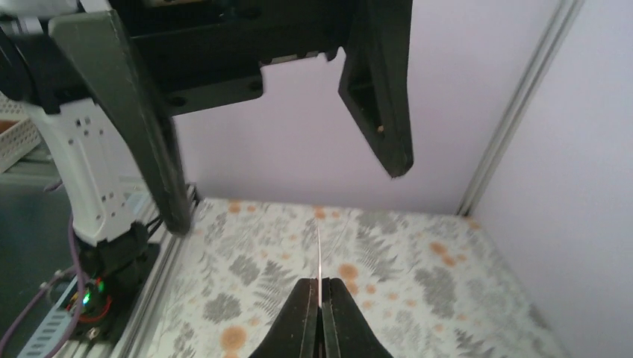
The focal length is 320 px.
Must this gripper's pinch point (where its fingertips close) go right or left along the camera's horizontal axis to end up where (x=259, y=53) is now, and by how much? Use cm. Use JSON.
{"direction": "left", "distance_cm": 3.0}

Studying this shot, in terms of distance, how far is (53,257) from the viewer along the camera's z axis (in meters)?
0.574

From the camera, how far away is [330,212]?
79.2cm

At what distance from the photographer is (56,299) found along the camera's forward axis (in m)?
0.511

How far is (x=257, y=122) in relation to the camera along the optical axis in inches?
28.29

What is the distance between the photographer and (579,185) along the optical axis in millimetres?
566

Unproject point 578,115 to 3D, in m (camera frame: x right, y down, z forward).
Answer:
(0.476, -0.120, 0.578)

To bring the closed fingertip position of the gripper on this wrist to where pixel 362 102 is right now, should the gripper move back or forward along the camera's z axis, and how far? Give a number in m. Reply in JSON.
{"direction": "forward", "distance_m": 0.064}

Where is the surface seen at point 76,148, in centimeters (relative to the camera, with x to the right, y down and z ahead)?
(-27.6, -3.9, 36.3)

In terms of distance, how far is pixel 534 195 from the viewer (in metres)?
0.665

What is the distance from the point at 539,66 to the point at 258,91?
0.718 meters

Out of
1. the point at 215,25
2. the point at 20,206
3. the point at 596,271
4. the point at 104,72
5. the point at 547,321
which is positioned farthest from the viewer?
the point at 20,206

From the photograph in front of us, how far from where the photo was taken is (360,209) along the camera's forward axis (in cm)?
82.1

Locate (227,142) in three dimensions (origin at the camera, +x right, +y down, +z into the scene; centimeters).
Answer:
(-21.0, -9.1, 74.4)

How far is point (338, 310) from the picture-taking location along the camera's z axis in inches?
2.79

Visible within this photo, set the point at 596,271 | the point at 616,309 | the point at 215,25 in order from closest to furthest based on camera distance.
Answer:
the point at 215,25 < the point at 616,309 < the point at 596,271

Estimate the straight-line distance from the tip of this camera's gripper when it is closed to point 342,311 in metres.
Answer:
0.026

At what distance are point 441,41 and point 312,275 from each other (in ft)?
1.742

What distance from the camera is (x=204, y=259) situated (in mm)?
623

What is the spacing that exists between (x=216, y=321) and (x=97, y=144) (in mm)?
324

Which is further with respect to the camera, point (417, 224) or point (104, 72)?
point (417, 224)

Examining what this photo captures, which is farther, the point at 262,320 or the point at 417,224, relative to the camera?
the point at 417,224

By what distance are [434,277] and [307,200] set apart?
14.22 inches

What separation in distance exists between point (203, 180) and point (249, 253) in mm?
259

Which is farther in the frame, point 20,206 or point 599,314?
point 20,206

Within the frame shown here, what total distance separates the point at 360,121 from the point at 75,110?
34.4 centimetres

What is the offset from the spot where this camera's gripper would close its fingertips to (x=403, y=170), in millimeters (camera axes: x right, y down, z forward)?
(34, -39, 37)
